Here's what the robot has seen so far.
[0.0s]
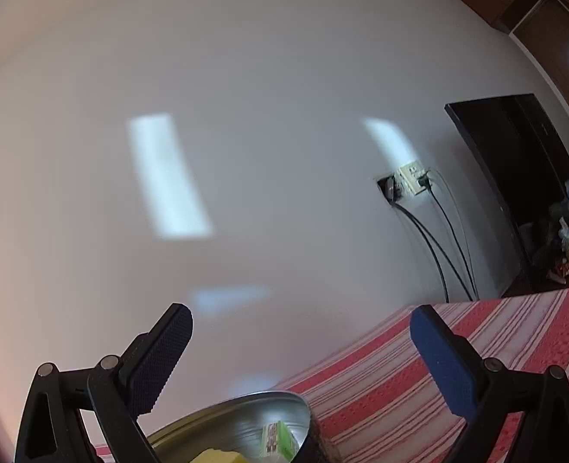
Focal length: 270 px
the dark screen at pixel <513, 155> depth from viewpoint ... 51 cm
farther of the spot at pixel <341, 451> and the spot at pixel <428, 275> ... the spot at pixel <428, 275>
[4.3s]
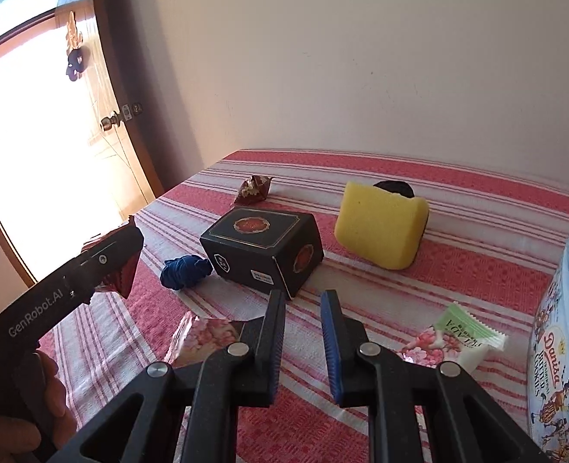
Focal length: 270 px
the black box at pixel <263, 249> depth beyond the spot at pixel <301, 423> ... 7 cm
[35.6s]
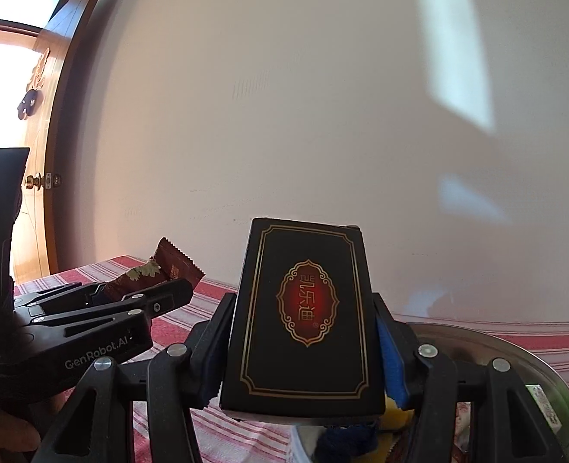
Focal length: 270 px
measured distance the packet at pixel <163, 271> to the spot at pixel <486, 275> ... 48 cm
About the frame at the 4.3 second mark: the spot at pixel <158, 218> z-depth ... 45 cm
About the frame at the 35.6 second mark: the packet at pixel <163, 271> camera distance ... 19 cm
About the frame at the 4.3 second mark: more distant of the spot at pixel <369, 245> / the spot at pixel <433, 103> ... the spot at pixel <433, 103>
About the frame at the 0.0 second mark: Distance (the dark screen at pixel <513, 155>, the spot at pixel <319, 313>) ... 67 cm
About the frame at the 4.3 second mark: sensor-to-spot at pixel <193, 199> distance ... 47 cm
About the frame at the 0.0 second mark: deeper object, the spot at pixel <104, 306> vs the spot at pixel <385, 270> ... the spot at pixel <385, 270>
